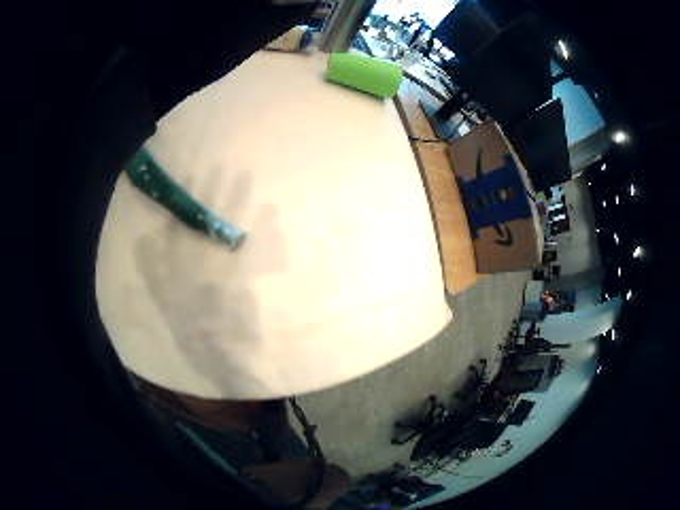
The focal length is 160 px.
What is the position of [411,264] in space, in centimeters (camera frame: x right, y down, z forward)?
(9.4, 4.5, 21.6)

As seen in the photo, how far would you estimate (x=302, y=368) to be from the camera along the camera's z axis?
5.43 inches

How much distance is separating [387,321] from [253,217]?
0.641 ft

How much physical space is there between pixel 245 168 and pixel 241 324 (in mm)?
157

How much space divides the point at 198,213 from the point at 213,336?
11.7 centimetres

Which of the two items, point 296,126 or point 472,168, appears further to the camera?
point 472,168

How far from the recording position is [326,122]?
20.3 centimetres

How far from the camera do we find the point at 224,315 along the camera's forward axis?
120 millimetres

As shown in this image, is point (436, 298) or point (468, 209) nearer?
point (436, 298)

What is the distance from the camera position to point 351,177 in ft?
0.661

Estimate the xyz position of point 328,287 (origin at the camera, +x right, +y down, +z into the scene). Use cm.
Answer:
(-1.6, 5.8, 16.6)

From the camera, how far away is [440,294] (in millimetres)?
233

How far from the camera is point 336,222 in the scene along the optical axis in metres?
0.182

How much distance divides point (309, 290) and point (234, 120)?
22.3 cm

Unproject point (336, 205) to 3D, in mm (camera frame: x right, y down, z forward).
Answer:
(-7, -31, 186)

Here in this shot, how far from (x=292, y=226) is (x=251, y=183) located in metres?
0.063

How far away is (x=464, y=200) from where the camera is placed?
14.41 inches

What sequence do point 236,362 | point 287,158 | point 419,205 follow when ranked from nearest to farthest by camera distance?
point 236,362 → point 287,158 → point 419,205

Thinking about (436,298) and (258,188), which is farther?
(436,298)

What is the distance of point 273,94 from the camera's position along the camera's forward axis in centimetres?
18.0

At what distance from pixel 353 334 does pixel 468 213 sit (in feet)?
1.318

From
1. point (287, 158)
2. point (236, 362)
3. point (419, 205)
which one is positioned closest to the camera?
point (236, 362)

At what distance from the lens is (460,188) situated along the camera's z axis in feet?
1.227
